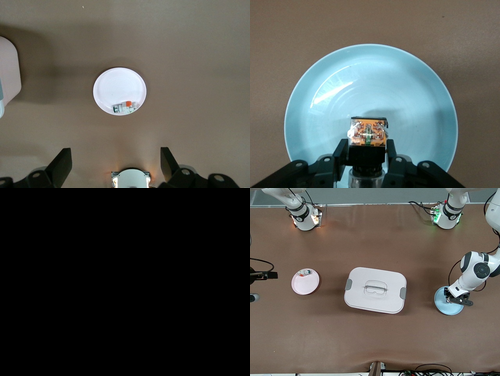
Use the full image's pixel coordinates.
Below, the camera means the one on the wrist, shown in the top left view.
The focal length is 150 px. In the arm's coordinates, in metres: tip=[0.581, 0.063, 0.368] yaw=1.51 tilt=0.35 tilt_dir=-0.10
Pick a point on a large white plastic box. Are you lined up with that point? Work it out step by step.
Large white plastic box: pixel (7, 76)
Where the gripper would land: (122, 62)
Gap right in the picture ≈ -0.324 m
Gap up in the picture ≈ -0.012 m
Picture right, in the arm's axes = (cos(yaw), sin(yaw)) = (cos(1.51), sin(1.51)) = (0.061, 0.998)
Picture up, in the arm's axes = (-sin(yaw), cos(yaw)) = (-0.998, 0.061)
Move = gap right × picture right + gap up × picture up = -0.324 × (0.061, 0.998) + (-0.012) × (-0.998, 0.061) = (-0.008, -0.324) m
Goal = tip + move = (0.581, 0.063) + (-0.008, -0.324) = (0.573, -0.261) m
Distance to move = √((-0.008)² + (-0.324)²) = 0.324 m
Lined up (within 0.02 m)? 0.324 ≥ 0.02, so no
